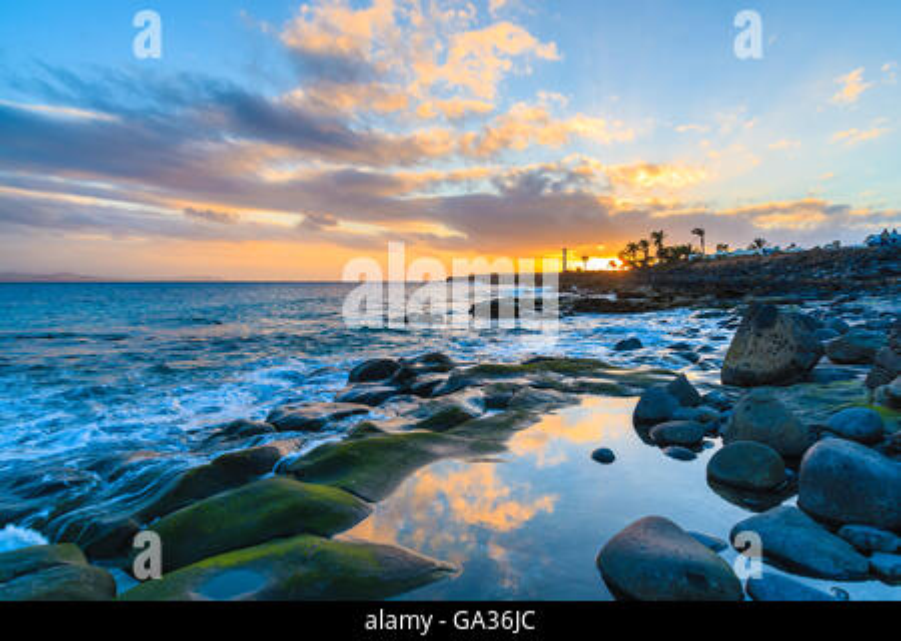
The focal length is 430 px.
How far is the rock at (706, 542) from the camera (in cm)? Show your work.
Edge pixels: (690, 531), (726, 549)
True size: about 33.1 cm
Apparent size = sqrt((726 - 690)^2 + (549 - 531)^2) = 40 px
Depth = focal length * true size / apparent size = 430 * 33.1 / 40 = 355.8 cm
